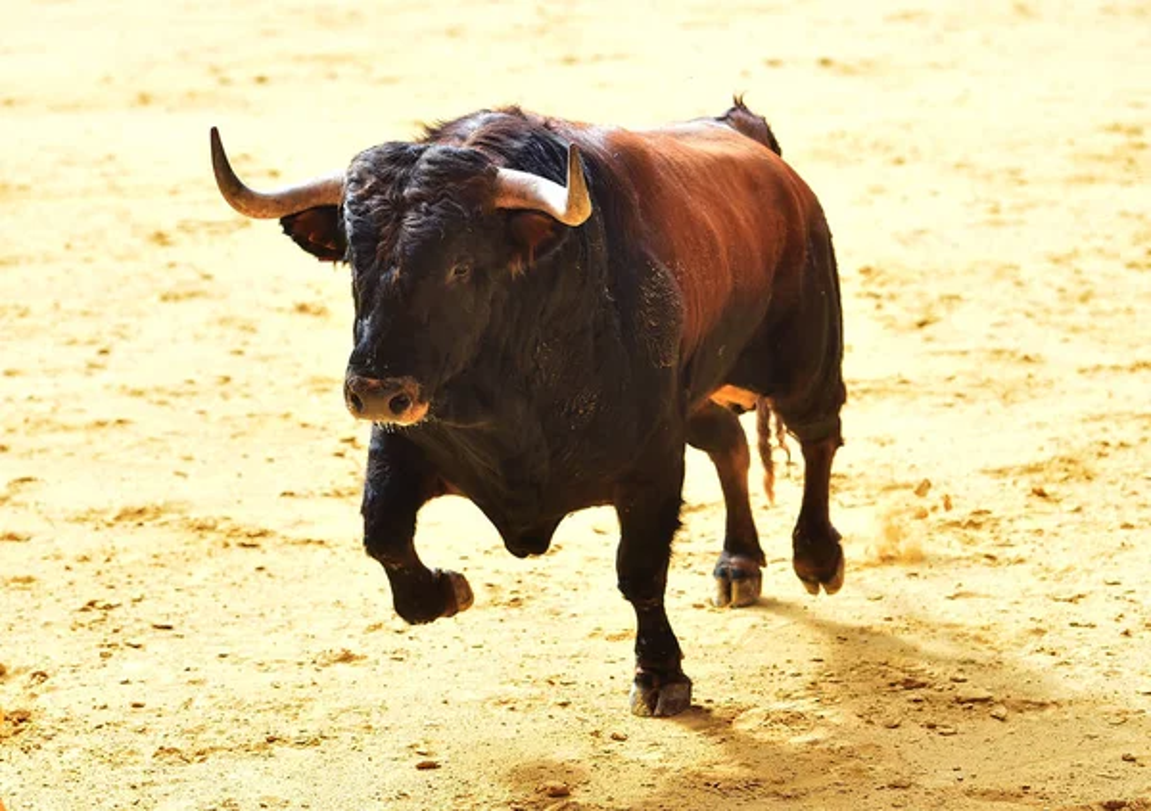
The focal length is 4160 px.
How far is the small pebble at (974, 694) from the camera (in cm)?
1134.4
